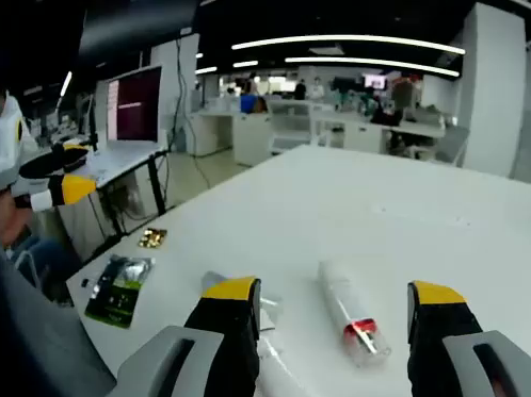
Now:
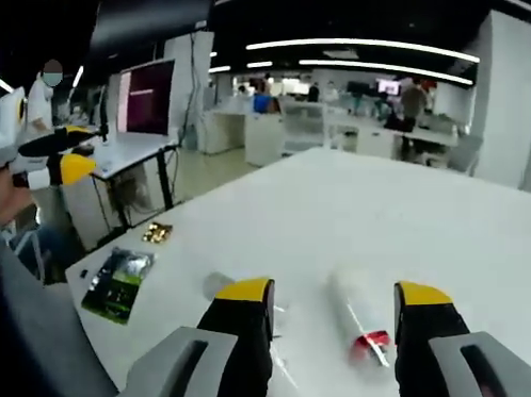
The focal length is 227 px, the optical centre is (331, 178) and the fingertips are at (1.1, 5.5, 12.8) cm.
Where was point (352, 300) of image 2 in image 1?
[340, 291]
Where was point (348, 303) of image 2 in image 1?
[336, 294]
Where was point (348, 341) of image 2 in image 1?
[338, 329]
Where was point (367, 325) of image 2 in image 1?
[354, 314]
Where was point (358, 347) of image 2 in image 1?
[347, 335]
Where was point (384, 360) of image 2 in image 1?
[372, 346]
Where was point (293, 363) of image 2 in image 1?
[288, 352]
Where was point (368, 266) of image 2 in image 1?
[357, 259]
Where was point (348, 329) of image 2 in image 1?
[337, 318]
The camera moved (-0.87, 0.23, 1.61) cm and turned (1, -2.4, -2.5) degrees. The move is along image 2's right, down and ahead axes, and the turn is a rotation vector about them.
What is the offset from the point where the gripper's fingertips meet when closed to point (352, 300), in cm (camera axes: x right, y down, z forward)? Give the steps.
In image 1: (340, 291)
Lens distortion: too large to triangulate
Depth by eye ≈ 23.8 cm
Right of the camera ≈ 2.5 cm
Down from the camera ≈ 14.4 cm
Offset = (right, down, depth) − fingertips = (2.5, 14.4, 23.8) − (1.1, 5.5, 12.8) = (1.4, 8.9, 11.0) cm
Between the fingers? no
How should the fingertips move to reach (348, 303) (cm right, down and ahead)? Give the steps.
In image 1: (336, 294)
Lens distortion: too large to triangulate
Depth by eye ≈ 23.3 cm
Right of the camera ≈ 1.9 cm
Down from the camera ≈ 14.5 cm
Offset = (right, down, depth) − fingertips = (1.9, 14.5, 23.3) − (1.1, 5.5, 12.8) = (0.8, 9.0, 10.5) cm
Between the fingers? no
